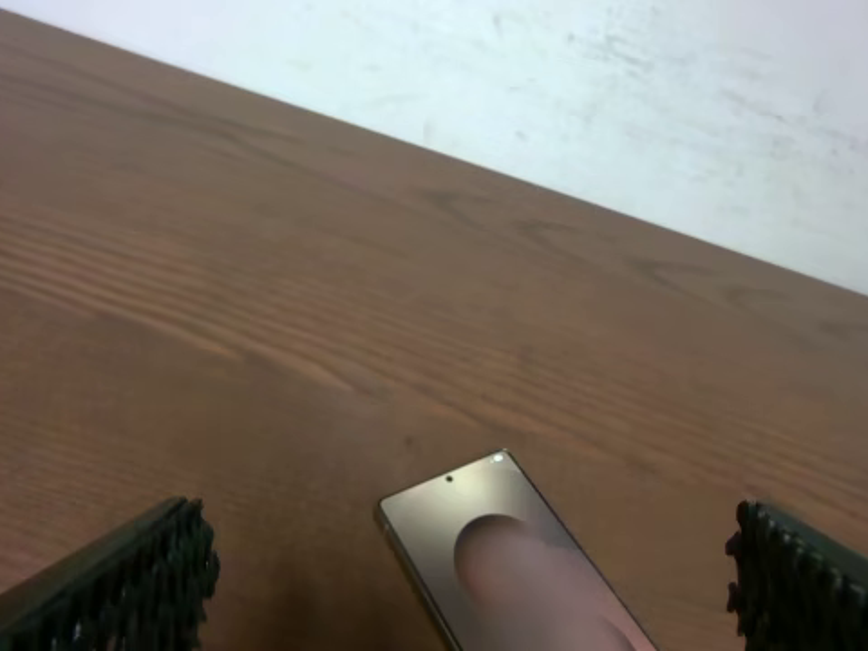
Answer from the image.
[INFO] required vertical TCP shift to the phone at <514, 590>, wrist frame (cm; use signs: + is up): -14
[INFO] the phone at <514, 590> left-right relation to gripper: right
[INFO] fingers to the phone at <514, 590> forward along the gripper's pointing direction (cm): 10
